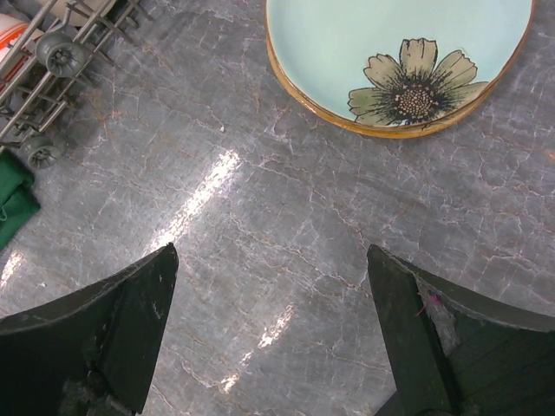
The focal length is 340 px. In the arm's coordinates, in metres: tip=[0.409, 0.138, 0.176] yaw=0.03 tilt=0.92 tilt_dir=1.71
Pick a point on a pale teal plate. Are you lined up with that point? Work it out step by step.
Pale teal plate: pixel (380, 64)
Where the gripper would land, going straight down: (299, 239)
Gap right in the image ≈ 0.069 m
Gap up in the image ≈ 0.144 m
Image right, in the arm's axes = (cos(yaw), sin(yaw)) = (cos(0.03), sin(0.03)) = (1.000, 0.030)
Image up, in the arm's axes = (-sin(yaw), cos(yaw)) = (-0.030, 1.000)
Move = gap right × image right + gap up × image up = 0.069 × (1.000, 0.030) + 0.144 × (-0.030, 1.000) = (0.065, 0.146) m
Goal = tip + move = (0.409, 0.138) + (0.065, 0.146) = (0.474, 0.284) m
Distance to move = √(0.065² + 0.146²) = 0.160 m
Lined up (within 0.02 m)? 0.160 ≥ 0.02, so no
